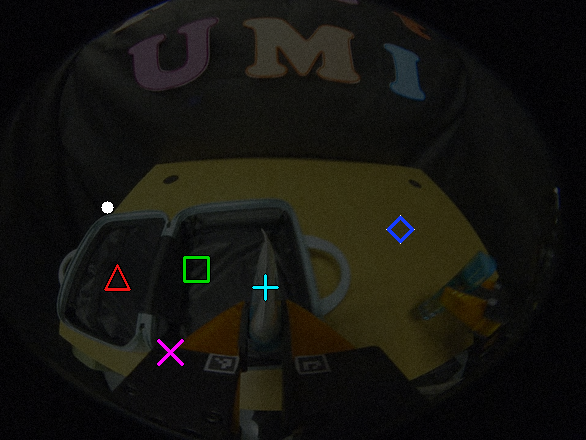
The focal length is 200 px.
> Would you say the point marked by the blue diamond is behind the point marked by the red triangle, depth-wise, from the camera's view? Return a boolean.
True
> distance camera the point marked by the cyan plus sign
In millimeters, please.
Approx. 116 mm.
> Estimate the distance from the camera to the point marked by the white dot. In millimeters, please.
Approx. 600 mm.
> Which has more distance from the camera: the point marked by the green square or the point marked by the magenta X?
The point marked by the green square.
